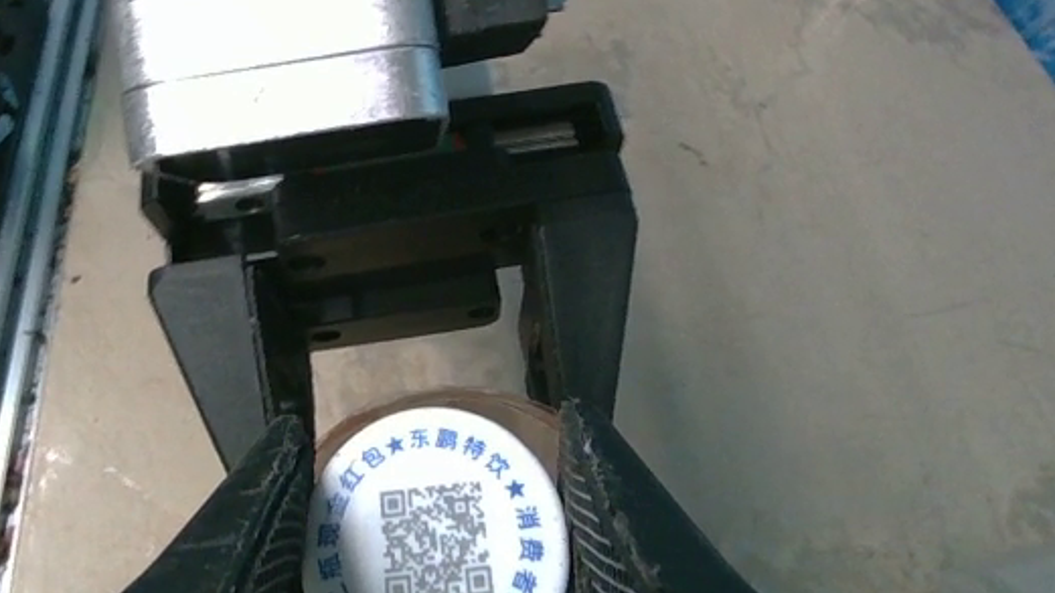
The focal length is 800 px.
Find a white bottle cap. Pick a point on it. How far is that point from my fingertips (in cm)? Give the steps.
Where the fingertips would meet: at (439, 454), depth ≈ 9.6 cm
White bottle cap: at (438, 553), depth ≈ 6.4 cm
Ahead = object depth − fingertip depth = 6.4 − 9.6 = -3.2 cm
Right of the fingertips ≈ -0.1 cm
Down from the fingertips ≈ -0.3 cm
Distance = √(ahead² + right² + down²) = √((-3.2)² + (-0.1)² + (-0.3)²) = 3.2 cm
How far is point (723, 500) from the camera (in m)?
0.382
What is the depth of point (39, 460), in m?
0.343
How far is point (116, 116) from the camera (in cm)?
45.3
